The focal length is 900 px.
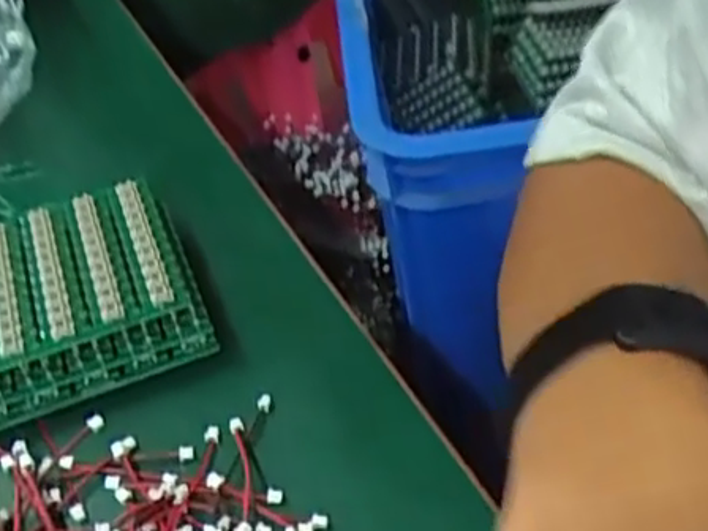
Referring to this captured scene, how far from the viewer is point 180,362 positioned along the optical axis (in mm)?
327

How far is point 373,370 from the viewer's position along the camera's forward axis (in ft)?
1.06

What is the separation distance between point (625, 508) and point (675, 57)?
16.6 centimetres

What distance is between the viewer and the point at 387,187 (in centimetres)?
51.5

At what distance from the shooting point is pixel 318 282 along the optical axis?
0.35 metres

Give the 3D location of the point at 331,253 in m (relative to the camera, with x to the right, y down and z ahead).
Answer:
(-0.021, -0.011, 0.814)

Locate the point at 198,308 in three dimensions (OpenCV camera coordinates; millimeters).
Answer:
(-57, 16, 331)

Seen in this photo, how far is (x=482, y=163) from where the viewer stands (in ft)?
1.59

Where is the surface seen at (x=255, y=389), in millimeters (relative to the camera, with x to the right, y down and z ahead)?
(-35, 44, 320)

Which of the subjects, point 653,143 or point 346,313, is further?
point 346,313

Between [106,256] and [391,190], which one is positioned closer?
[106,256]

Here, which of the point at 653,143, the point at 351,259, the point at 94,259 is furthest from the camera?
the point at 351,259

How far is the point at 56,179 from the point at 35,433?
152 mm

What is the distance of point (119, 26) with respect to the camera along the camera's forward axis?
50.6 cm

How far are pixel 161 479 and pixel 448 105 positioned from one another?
1.674 ft

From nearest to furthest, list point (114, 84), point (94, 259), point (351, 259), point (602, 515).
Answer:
point (602, 515)
point (94, 259)
point (114, 84)
point (351, 259)

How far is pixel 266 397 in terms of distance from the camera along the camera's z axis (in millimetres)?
316

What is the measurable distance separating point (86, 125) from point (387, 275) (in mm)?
414

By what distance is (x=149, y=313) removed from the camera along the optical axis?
1.053ft

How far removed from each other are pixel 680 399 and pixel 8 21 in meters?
0.42

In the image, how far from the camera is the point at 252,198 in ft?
1.31

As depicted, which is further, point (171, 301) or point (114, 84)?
point (114, 84)

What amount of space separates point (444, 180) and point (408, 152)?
0.03 meters
